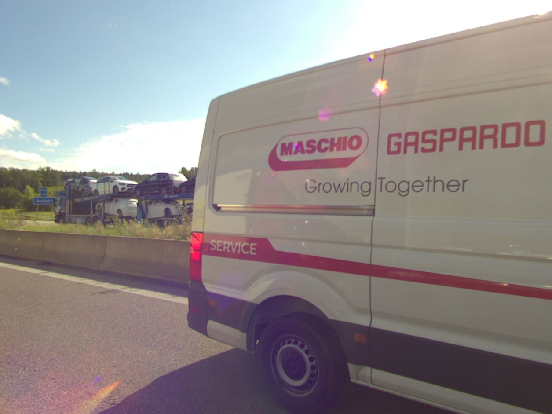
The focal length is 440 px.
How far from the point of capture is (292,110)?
3.34 meters

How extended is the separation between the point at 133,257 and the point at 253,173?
7.42 meters

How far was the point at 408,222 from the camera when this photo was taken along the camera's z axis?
2754 millimetres

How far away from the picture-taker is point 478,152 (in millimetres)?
2569

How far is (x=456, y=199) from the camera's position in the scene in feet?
8.59

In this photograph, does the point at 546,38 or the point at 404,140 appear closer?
the point at 546,38

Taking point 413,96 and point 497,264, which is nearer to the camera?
point 497,264

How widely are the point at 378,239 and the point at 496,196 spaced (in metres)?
0.70

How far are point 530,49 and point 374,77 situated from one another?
87cm

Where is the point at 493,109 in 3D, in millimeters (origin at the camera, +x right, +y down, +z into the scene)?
(1203, -527, 2547)

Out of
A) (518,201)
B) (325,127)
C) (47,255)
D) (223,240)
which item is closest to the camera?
(518,201)

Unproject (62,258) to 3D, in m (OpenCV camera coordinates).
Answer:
(-6.04, 1.43, 11.94)

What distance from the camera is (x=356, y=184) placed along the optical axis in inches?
118

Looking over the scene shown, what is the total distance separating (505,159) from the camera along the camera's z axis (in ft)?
8.18

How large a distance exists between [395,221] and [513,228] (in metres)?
0.63

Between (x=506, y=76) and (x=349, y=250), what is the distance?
4.32 ft

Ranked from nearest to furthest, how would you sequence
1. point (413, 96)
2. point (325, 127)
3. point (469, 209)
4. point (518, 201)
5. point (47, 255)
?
1. point (518, 201)
2. point (469, 209)
3. point (413, 96)
4. point (325, 127)
5. point (47, 255)

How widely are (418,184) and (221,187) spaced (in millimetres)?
1631

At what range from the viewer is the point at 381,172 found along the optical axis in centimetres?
290

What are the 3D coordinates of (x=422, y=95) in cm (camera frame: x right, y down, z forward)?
(90, -67, 279)

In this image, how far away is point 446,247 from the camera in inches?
103

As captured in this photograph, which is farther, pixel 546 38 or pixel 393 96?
pixel 393 96

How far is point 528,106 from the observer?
246 centimetres
